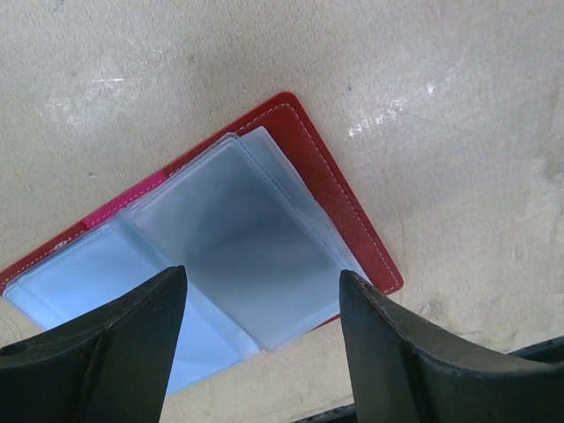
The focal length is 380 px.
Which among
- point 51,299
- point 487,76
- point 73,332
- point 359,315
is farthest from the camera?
point 51,299

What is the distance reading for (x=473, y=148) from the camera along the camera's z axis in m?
0.148

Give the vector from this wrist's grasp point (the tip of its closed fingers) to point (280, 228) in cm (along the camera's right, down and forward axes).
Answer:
(0.8, -1.9, 0.7)

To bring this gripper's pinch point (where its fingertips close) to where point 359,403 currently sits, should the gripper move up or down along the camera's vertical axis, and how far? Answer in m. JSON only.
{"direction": "down", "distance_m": 0.032}

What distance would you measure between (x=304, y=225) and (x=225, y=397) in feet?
0.422

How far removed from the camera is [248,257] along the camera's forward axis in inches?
6.30

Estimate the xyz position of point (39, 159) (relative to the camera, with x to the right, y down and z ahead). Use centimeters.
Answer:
(-9.4, -2.0, 14.6)

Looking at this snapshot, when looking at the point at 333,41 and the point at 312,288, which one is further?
the point at 312,288

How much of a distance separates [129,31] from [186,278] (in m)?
0.092

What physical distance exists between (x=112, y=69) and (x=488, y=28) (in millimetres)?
130

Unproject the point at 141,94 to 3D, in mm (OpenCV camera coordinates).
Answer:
(-50, -42, 135)

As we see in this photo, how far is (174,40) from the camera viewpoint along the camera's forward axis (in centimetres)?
12.7

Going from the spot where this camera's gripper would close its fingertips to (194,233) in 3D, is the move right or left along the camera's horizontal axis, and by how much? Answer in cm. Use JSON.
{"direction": "left", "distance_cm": 2.8}

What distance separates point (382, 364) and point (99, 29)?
133mm

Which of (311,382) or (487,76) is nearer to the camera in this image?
(487,76)

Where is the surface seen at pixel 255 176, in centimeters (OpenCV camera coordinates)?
(-1.0, -1.3, 14.4)

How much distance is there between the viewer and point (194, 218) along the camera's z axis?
0.151 m

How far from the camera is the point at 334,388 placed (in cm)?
21.7

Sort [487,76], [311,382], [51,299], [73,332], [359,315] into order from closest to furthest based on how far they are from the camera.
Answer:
[73,332] → [359,315] → [487,76] → [51,299] → [311,382]

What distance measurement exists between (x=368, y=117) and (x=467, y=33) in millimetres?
42

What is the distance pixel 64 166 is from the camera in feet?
0.483

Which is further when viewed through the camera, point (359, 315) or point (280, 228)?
point (280, 228)

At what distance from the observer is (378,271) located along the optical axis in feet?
0.568

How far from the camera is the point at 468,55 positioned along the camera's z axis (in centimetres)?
13.2

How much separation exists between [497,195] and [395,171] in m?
0.047

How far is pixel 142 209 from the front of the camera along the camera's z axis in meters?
0.149

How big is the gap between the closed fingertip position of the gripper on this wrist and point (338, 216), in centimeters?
4.1
